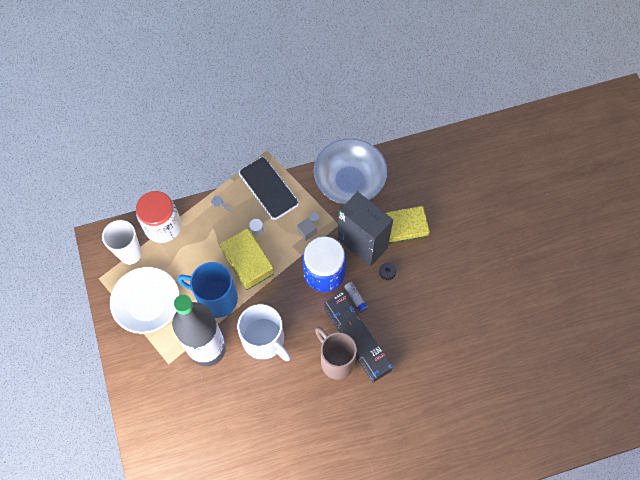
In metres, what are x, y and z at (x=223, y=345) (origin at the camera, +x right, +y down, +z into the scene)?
(-0.190, 0.208, 1.566)

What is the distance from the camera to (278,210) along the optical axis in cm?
171.1

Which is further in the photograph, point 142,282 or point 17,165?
point 17,165

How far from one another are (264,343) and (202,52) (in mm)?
1590

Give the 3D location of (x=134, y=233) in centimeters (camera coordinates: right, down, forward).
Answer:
(-37.1, -1.3, 158.8)

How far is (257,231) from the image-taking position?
1.675 meters

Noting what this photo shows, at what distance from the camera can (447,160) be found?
1.765m

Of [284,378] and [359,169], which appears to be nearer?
[284,378]

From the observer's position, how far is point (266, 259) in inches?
64.33

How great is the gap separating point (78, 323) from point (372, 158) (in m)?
1.240

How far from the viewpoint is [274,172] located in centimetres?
174.6

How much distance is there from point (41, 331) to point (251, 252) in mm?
1154

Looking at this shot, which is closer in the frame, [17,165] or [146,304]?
[146,304]

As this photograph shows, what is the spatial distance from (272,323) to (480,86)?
5.082 ft

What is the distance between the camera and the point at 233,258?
1635 mm

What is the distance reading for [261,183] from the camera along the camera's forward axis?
173.6 centimetres

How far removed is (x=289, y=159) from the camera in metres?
2.717
